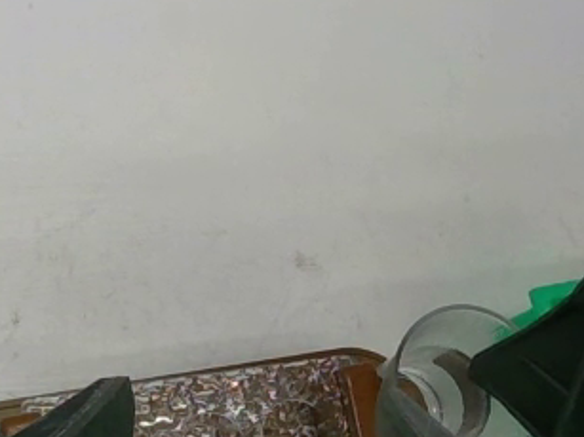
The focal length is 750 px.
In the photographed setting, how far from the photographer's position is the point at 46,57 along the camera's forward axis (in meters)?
0.53

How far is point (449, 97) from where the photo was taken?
0.60 meters

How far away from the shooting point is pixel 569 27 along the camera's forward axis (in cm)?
66.6

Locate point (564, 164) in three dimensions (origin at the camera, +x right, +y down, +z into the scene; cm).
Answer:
(21.6, -4.2, 60.9)

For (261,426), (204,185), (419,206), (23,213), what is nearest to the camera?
(261,426)

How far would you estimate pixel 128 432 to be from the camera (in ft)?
0.48

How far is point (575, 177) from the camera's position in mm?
607

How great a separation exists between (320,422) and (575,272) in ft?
0.94

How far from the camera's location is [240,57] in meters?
0.57

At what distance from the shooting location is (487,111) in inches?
24.00

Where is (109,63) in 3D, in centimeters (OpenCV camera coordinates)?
(-12.8, -10.7, 53.9)

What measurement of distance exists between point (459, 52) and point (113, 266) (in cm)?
33.1

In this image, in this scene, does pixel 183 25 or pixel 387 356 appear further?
pixel 183 25

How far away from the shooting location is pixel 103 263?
48.2 centimetres

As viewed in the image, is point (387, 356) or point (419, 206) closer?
point (387, 356)

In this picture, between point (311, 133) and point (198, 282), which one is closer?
point (198, 282)

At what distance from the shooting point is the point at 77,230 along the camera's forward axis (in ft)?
1.59

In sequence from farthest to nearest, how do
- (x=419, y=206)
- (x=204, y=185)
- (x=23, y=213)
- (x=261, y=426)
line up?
1. (x=419, y=206)
2. (x=204, y=185)
3. (x=23, y=213)
4. (x=261, y=426)

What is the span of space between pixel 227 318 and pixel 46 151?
0.537ft

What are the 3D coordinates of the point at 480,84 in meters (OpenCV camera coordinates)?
(0.150, -0.105, 0.617)

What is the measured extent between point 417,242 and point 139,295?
20.3 cm

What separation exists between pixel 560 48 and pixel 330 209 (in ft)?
0.88

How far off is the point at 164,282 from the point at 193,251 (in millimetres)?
29
